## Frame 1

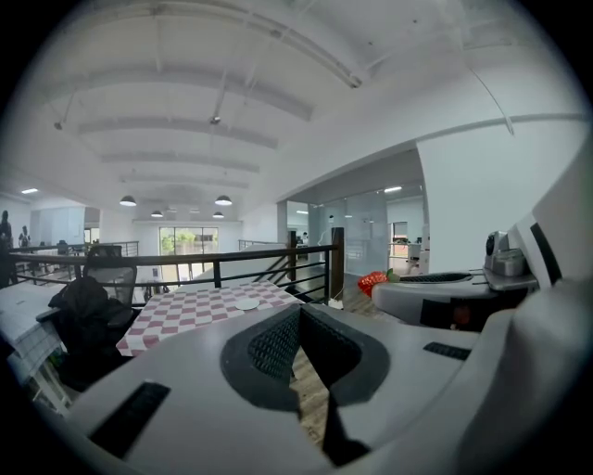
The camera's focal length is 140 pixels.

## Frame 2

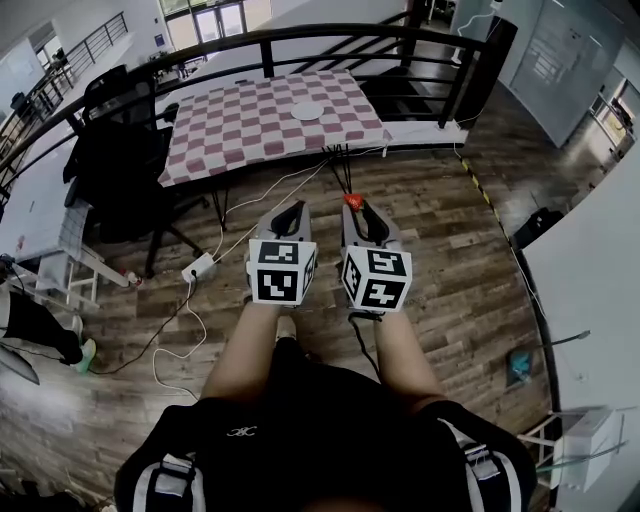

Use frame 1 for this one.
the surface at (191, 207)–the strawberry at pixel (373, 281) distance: 7.06 metres
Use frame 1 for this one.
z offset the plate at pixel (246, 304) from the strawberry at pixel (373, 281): 0.66 metres
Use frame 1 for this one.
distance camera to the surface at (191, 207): 5.19 metres
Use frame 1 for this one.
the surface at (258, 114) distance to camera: 2.33 metres
